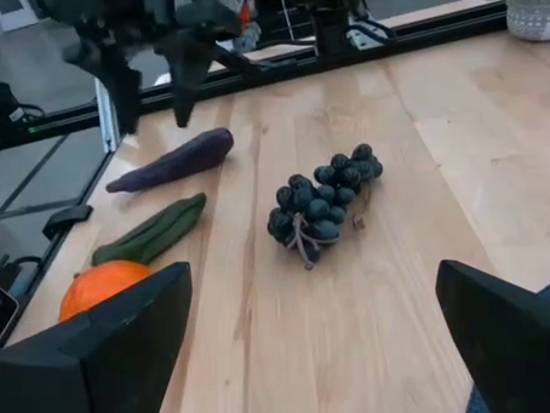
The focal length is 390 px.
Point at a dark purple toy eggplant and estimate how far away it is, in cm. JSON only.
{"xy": [199, 154], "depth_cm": 47.2}
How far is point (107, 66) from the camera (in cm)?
37.1
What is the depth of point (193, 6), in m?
0.310
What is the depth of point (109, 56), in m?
0.372
